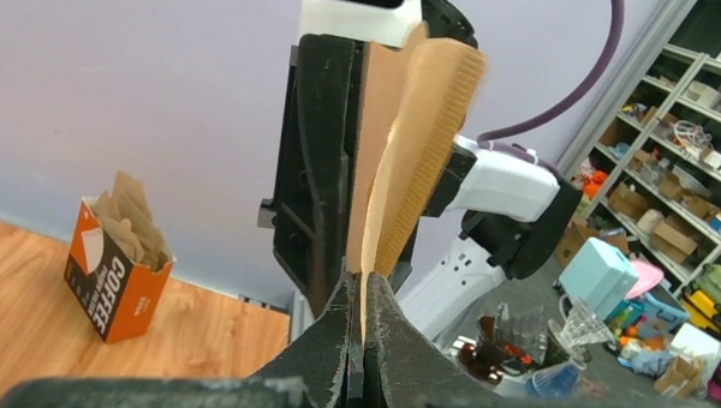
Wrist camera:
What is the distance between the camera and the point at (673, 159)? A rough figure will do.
The camera's distance to the point at (673, 159) comes out to 183 inches.

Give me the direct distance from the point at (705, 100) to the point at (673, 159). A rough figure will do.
The point at (673, 159) lies at a distance from the point at (705, 100) of about 22 inches.

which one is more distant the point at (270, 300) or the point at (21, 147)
Of the point at (270, 300) and the point at (21, 147), the more distant from the viewpoint is the point at (270, 300).

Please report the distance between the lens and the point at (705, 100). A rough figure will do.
The point at (705, 100) sits 175 inches from the camera.

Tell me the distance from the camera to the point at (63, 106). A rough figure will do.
The image puts the point at (63, 106) at a depth of 29 inches.

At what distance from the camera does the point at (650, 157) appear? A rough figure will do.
Seen from the camera, the point at (650, 157) lies at a depth of 187 inches.

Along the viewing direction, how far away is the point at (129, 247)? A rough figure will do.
The camera sees the point at (129, 247) at a depth of 24 inches.

